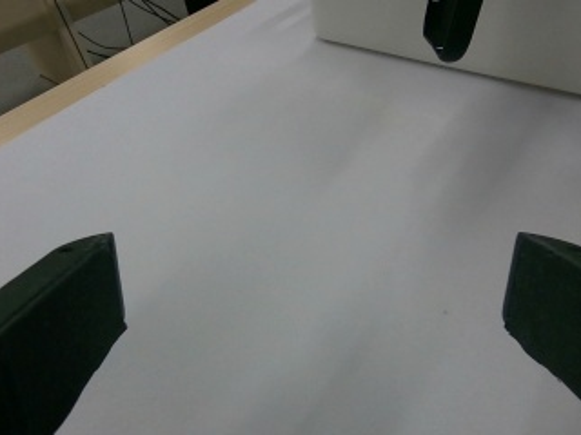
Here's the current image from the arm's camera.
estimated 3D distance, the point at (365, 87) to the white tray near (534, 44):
12 cm
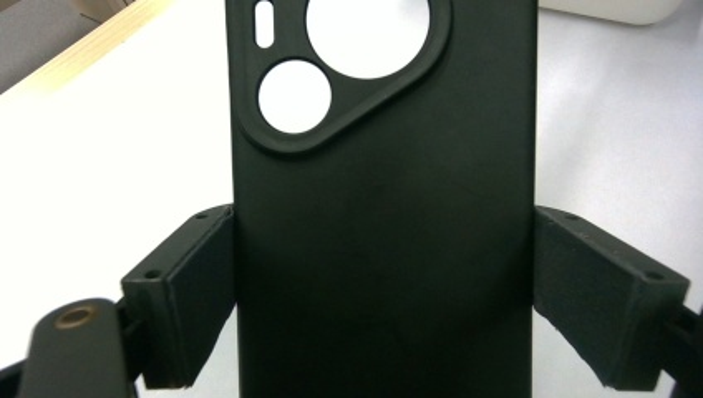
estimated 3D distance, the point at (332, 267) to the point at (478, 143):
4 cm
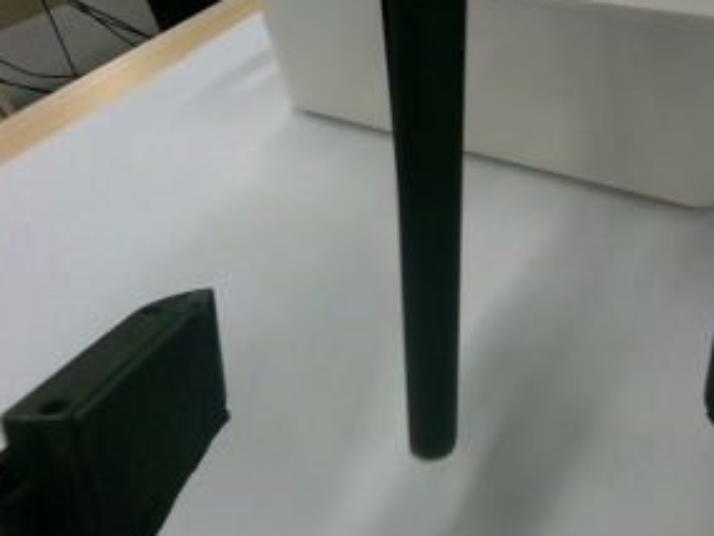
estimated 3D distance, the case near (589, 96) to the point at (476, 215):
8 cm
